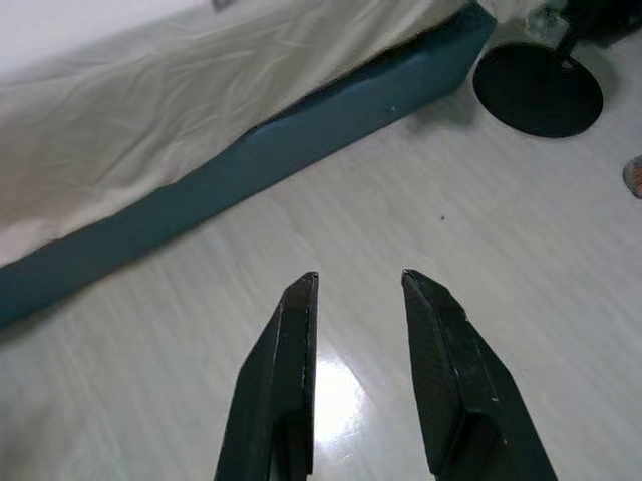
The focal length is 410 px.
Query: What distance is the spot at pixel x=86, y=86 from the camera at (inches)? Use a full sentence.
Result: The spot at pixel x=86, y=86 has a depth from the camera of 20.1 inches.
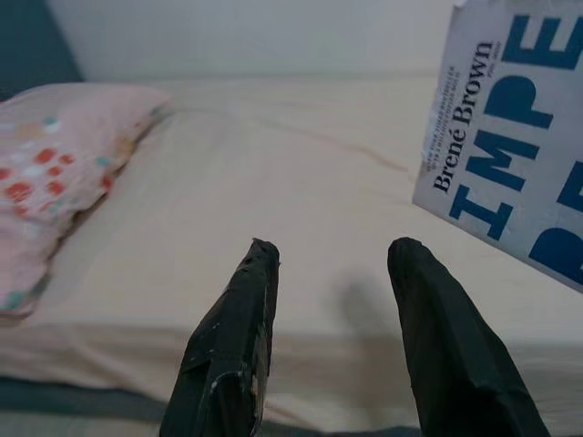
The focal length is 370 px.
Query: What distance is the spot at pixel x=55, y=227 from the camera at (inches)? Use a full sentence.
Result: The spot at pixel x=55, y=227 has a depth from the camera of 24.4 inches.
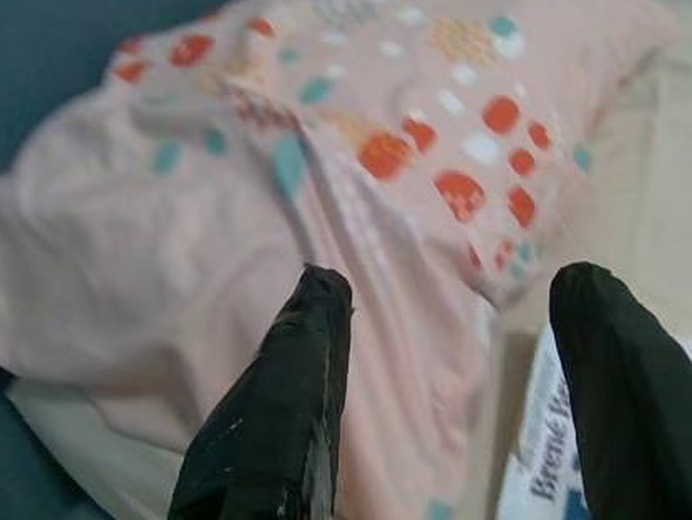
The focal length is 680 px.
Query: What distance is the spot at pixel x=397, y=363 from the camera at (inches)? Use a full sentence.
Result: The spot at pixel x=397, y=363 has a depth from the camera of 13.8 inches.
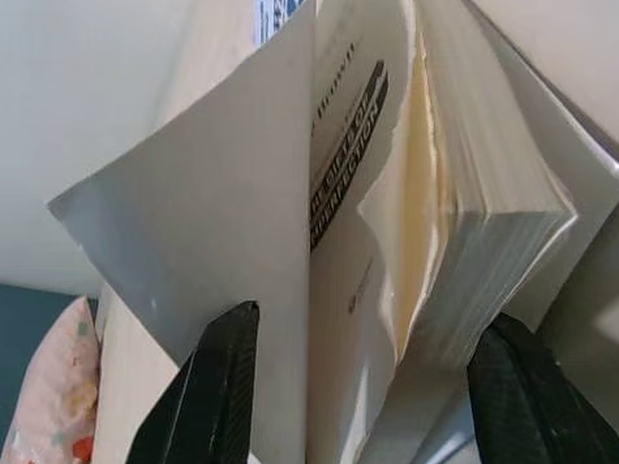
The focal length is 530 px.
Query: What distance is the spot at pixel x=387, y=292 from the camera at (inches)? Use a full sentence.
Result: The spot at pixel x=387, y=292 has a depth from the camera of 4.0 inches.
